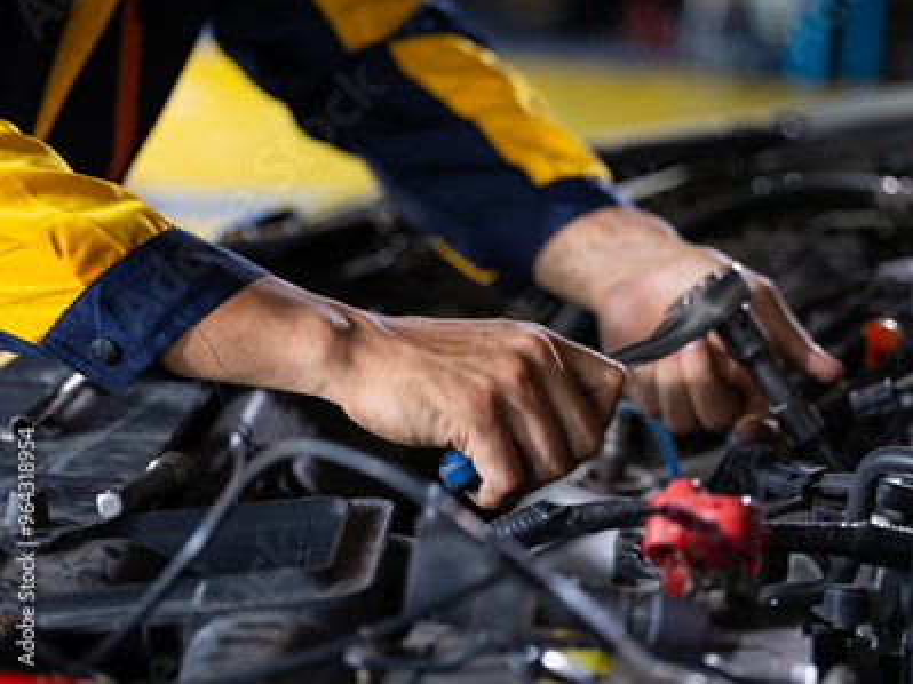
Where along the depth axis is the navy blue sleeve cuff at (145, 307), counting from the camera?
114.2 centimeters

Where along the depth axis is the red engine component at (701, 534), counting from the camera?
102.7 centimeters

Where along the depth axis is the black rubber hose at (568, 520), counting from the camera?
113.7 centimeters

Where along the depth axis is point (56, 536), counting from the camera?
112.4 centimeters

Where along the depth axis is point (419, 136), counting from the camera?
163.7 centimeters

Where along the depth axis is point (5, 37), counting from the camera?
141.6 centimeters

